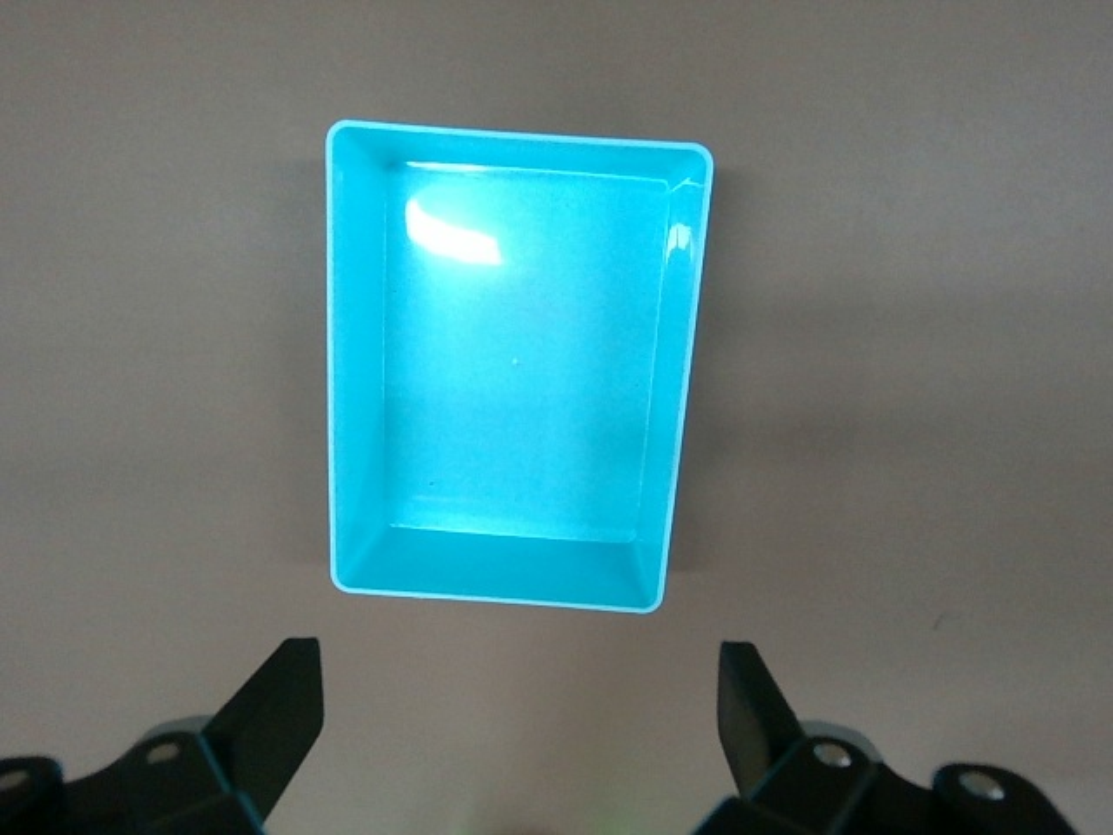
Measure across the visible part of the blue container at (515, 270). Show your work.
Real size: about 24.4 cm
Edge pixels: (329, 355), (688, 379)
Size in pixels = sqrt((688 - 329)^2 + (379 - 355)^2) = 360 px
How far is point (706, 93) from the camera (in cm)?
50.2
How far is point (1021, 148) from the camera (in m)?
0.51
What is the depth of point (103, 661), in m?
0.62
